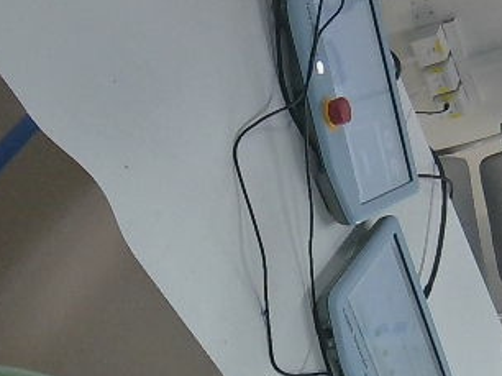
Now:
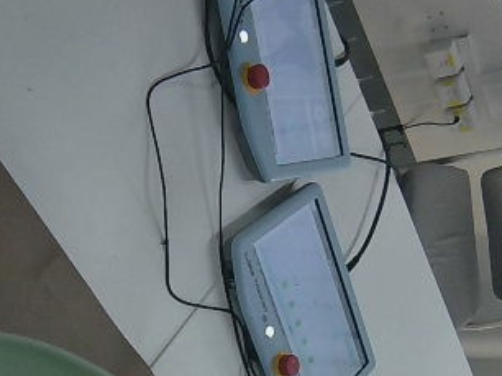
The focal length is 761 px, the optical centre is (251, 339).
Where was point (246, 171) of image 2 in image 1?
[327, 214]
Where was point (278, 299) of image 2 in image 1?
[374, 352]
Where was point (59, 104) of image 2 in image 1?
[155, 177]
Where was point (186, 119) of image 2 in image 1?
[270, 168]
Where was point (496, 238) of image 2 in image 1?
[501, 225]
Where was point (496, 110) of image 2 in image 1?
[484, 92]
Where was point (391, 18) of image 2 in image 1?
hidden
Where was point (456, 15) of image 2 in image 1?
[442, 0]
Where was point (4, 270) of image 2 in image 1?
out of view
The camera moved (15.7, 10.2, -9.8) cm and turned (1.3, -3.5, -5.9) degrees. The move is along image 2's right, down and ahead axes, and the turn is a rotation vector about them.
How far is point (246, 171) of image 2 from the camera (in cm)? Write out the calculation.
In image 1: (327, 214)
Lens distortion: small
With the camera's turn undone = (327, 214) rotated by (-1.3, 3.5, 5.9) degrees = (386, 242)
Parallax in x = 386 - 246 = 140 px
Pixels from centre = 386 - 251 = 135 px
Depth = (focal length × move right - pixels from centre × move ahead) / parallax = (761 × 15.7 - 135 × (-9.8)) / 140 = (11947.7 - (-1323)) / 140 = 13270.7 / 140 = 94.8 cm
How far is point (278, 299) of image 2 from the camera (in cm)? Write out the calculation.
In image 1: (374, 352)
Lens distortion: small
With the camera's turn undone = (374, 352) rotated by (-1.3, 3.5, 5.9) degrees = (419, 385)
Parallax in x = 419 - 278 = 141 px
Pixels from centre = 419 - 251 = 168 px
Depth = (focal length × move right - pixels from centre × move ahead) / parallax = (761 × 15.7 - 168 × (-9.8)) / 141 = (11947.7 - (-1646.4)) / 141 = 13594.1 / 141 = 96.4 cm
